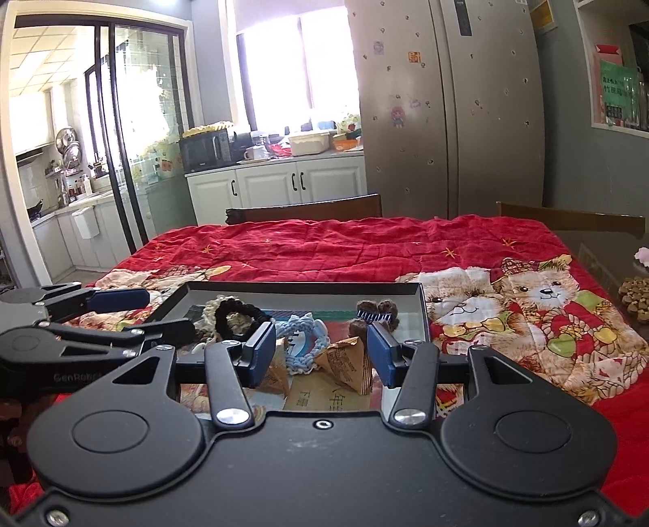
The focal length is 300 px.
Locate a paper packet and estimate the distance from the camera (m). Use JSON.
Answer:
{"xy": [348, 363], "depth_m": 0.239}

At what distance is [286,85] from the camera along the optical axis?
205.7 centimetres

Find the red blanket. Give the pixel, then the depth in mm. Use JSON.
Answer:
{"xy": [365, 247], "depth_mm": 526}

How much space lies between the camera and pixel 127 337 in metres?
0.139

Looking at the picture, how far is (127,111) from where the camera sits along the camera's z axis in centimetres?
157.5

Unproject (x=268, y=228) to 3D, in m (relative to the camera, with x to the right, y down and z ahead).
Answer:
(-0.119, -0.060, 0.657)

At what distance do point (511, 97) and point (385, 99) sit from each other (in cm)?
60.3

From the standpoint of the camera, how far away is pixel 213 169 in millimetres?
1977

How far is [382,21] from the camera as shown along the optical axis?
1.045 m

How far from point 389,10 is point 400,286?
53.05 inches

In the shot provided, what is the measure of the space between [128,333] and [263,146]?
2000mm

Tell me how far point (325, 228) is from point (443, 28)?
1163 mm

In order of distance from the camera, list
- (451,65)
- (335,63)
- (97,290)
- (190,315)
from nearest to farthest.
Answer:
(97,290), (190,315), (451,65), (335,63)

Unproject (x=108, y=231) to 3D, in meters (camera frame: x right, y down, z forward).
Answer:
(-1.966, -0.222, 2.258)

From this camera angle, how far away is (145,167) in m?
1.836

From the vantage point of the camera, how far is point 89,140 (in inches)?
107.48

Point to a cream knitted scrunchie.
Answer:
(211,307)

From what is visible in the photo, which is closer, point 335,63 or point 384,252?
point 384,252

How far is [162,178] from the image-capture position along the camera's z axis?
2.010m

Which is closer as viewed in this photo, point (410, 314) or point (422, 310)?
point (422, 310)
